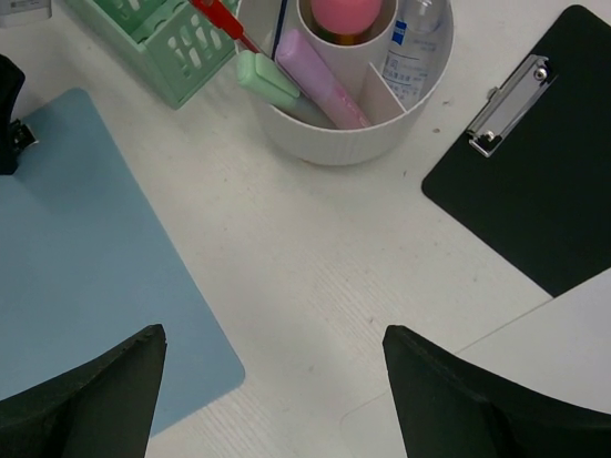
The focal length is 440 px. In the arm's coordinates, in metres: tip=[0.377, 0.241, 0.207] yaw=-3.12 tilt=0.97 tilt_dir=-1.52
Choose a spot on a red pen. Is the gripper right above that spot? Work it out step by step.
Red pen: at (225, 21)
Going straight down, the gripper lands at: (289, 331)
Gap right in the image ≈ -0.034 m
Gap up in the image ≈ 0.195 m
Image right, in the arm's axes = (cos(yaw), sin(yaw)) = (cos(-3.12), sin(-3.12)) = (-1.000, -0.022)
Image up, in the arm's axes = (-sin(yaw), cos(yaw)) = (0.022, -1.000)
Move = gap right × image right + gap up × image up = -0.034 × (-1.000, -0.022) + 0.195 × (0.022, -1.000) = (0.038, -0.194) m
Target = tip + move = (0.377, 0.241) + (0.038, -0.194) = (0.415, 0.047) m
Distance to move = √(0.038² + (-0.194)²) = 0.198 m
Lined up (within 0.02 m)? 0.198 ≥ 0.02, so no
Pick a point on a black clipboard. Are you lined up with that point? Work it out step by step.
Black clipboard: at (533, 177)
Going straight down, the gripper lands at: (289, 331)
Gap right in the image ≈ 0.210 m
Gap up in the image ≈ 0.126 m
Image right, in the arm's axes = (cos(yaw), sin(yaw)) = (cos(-3.12), sin(-3.12)) = (-1.000, -0.022)
Image up, in the arm's axes = (-sin(yaw), cos(yaw)) = (0.022, -1.000)
Move = gap right × image right + gap up × image up = 0.210 × (-1.000, -0.022) + 0.126 × (0.022, -1.000) = (-0.207, -0.131) m
Target = tip + move = (0.377, 0.241) + (-0.207, -0.131) = (0.170, 0.110) m
Distance to move = √((-0.207)² + (-0.131)²) = 0.245 m
Lined up (within 0.02 m)? 0.245 ≥ 0.02, so no
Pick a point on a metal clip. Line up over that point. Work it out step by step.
Metal clip: at (511, 100)
Going straight down, the gripper lands at: (289, 331)
Gap right in the image ≈ 0.194 m
Gap up in the image ≈ 0.193 m
Image right, in the arm's axes = (cos(yaw), sin(yaw)) = (cos(-3.12), sin(-3.12)) = (-1.000, -0.022)
Image up, in the arm's axes = (-sin(yaw), cos(yaw)) = (0.022, -1.000)
Move = gap right × image right + gap up × image up = 0.194 × (-1.000, -0.022) + 0.193 × (0.022, -1.000) = (-0.190, -0.197) m
Target = tip + move = (0.377, 0.241) + (-0.190, -0.197) = (0.187, 0.044) m
Distance to move = √((-0.190)² + (-0.197)²) = 0.274 m
Lined up already (within 0.02 m)? 0.274 ≥ 0.02, so no
